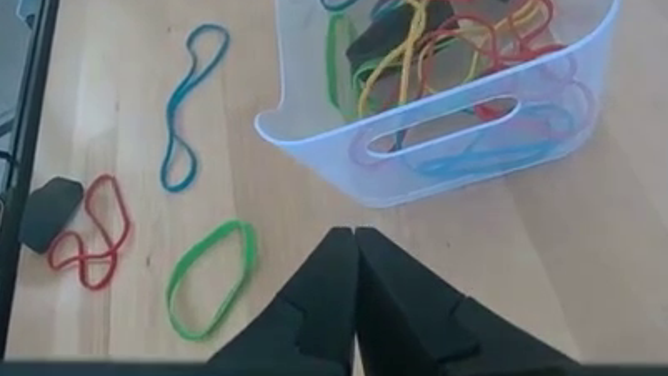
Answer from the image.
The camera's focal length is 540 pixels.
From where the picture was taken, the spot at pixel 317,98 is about 32.0cm away.
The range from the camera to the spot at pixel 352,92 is 30.7cm.
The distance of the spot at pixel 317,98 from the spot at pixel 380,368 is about 24.6cm.
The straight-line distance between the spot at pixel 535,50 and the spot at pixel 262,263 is 17.4cm.
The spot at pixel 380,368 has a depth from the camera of 8.8cm.
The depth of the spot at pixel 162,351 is 28.6cm.
